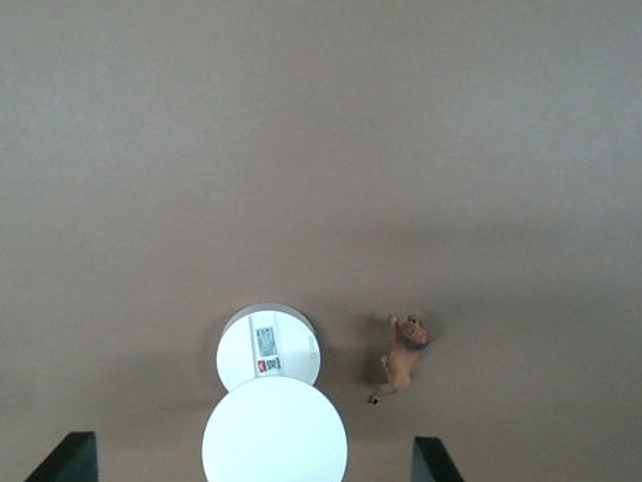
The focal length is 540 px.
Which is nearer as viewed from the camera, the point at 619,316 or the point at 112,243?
the point at 112,243

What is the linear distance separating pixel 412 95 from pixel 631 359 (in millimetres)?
428

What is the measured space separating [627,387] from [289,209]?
0.48m

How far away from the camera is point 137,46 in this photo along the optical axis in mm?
569

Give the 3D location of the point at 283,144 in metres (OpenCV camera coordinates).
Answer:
(-0.042, -0.107, 0.600)

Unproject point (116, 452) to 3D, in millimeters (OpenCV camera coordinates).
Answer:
(-250, 258, 627)

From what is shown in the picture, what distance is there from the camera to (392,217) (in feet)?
2.05

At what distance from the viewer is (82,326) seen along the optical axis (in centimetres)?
60.3

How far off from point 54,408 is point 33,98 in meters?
0.36

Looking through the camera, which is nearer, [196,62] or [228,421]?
[228,421]

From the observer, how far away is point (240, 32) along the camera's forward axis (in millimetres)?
580

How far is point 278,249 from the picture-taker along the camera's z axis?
2.019 ft

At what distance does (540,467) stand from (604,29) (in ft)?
1.74

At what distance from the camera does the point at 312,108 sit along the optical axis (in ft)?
1.96

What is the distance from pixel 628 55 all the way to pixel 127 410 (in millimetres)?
710

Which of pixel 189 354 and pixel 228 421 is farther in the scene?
pixel 189 354

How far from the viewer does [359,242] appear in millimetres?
625

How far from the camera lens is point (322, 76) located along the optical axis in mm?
595

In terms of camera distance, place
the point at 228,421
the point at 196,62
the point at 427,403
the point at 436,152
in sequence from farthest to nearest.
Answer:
1. the point at 427,403
2. the point at 436,152
3. the point at 196,62
4. the point at 228,421

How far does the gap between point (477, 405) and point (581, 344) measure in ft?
0.49

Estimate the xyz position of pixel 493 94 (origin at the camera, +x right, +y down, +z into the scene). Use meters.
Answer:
(0.192, -0.163, 0.618)

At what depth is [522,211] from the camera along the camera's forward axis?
64.1 centimetres

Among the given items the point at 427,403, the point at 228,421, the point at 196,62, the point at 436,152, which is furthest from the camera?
the point at 427,403
